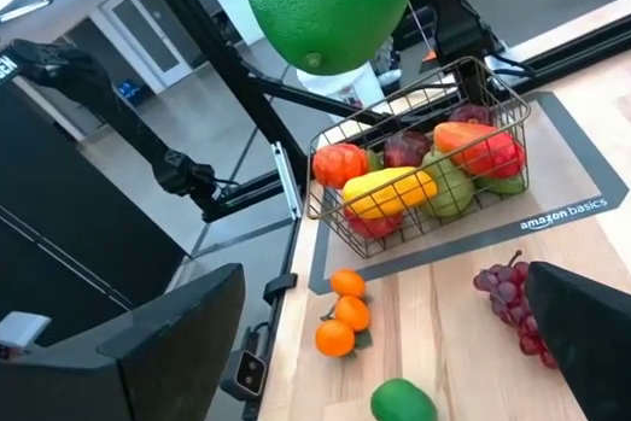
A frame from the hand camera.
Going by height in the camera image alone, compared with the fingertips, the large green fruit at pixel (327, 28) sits higher.
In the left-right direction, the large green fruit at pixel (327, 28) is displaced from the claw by 18mm to the left.
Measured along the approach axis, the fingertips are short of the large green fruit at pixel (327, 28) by 61mm.
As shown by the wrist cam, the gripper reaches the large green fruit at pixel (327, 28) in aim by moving up.
